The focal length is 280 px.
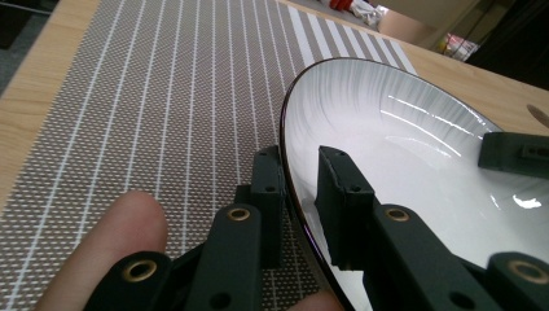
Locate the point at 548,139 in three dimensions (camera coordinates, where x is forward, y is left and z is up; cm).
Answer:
(15.7, -15.4, 0.9)

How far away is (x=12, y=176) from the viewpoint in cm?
10.8

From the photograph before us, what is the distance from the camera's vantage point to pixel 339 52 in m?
0.270

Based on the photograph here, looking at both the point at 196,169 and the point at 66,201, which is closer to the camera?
the point at 66,201

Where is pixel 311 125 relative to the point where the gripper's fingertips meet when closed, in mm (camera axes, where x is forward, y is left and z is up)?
(36, -10, 24)

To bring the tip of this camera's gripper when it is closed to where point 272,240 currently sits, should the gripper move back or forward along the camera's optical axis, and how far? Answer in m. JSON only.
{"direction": "back", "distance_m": 0.038}

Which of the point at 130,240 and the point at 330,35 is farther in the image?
the point at 330,35

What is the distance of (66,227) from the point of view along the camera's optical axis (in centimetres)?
10.5

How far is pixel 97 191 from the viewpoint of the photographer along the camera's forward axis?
11.6 cm

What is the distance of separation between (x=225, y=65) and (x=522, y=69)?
1576mm

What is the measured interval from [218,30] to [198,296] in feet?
0.680

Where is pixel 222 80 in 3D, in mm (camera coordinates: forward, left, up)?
(183, 34, 49)

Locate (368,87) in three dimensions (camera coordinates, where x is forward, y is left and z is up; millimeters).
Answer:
(182, -61, 44)

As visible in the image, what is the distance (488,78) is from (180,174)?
46.0cm

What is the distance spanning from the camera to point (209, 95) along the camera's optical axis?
0.171 metres

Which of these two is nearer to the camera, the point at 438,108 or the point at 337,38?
the point at 438,108

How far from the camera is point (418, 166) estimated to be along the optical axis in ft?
0.600

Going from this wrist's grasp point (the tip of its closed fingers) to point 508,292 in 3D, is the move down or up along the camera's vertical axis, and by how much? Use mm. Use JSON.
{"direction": "down", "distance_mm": 17}

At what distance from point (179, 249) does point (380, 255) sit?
0.076 meters

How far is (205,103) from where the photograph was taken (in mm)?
166

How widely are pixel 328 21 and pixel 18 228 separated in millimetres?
302

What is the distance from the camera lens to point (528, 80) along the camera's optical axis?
125.3 cm

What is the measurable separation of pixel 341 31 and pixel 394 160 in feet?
0.589

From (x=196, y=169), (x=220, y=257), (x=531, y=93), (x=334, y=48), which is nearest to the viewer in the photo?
(x=220, y=257)

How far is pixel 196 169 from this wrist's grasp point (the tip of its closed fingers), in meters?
0.055

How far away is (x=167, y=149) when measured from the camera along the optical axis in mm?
139

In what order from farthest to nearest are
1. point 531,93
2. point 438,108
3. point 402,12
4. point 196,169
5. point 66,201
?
point 402,12 → point 531,93 → point 438,108 → point 196,169 → point 66,201
